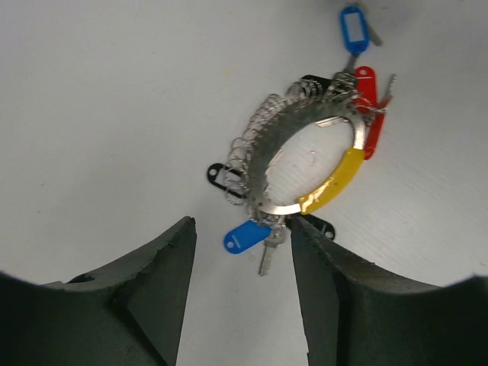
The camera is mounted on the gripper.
the blue tag seen at (246, 235) span: 0.04m.
object width the blue tag seen at (246, 235): 0.02m.
